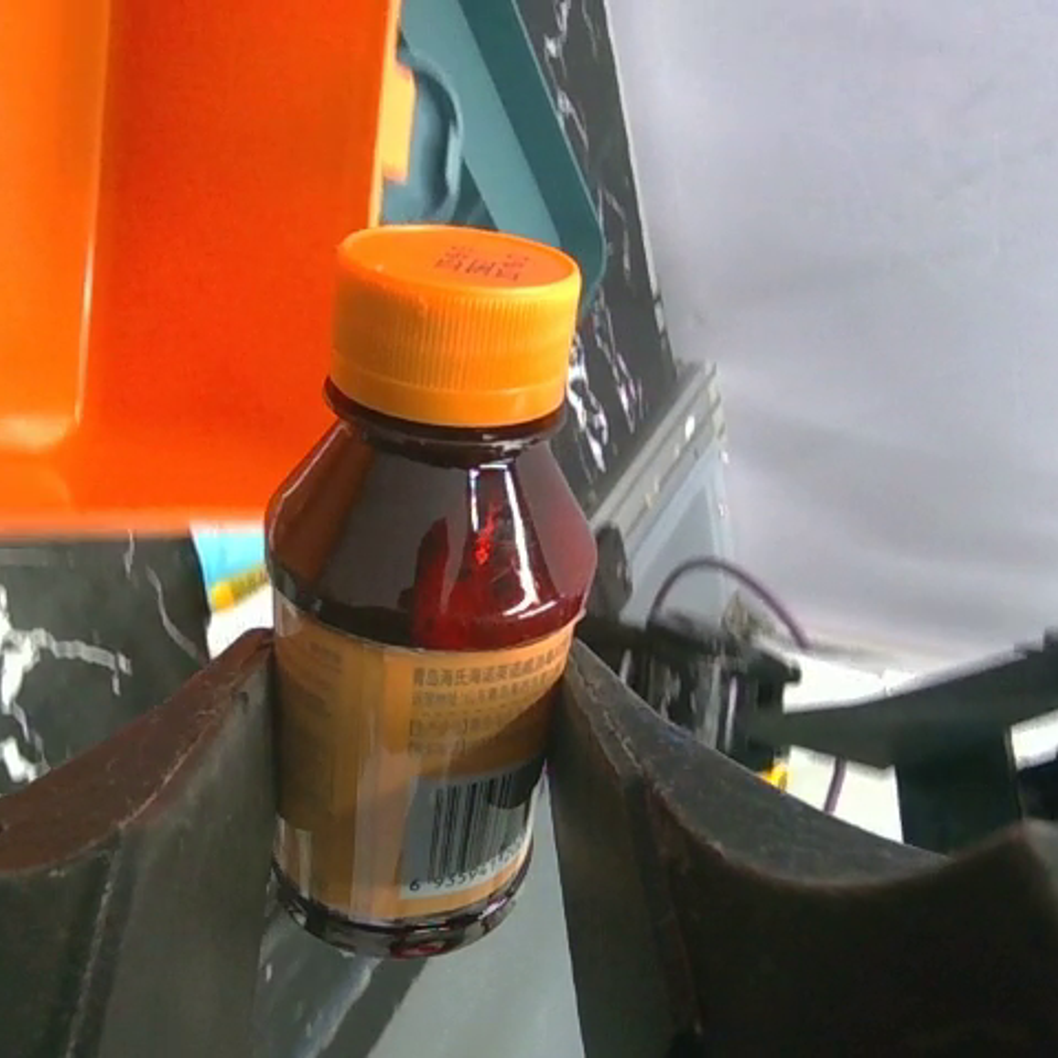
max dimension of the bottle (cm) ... 9.7
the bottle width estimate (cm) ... 3.8
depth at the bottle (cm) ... 10.8
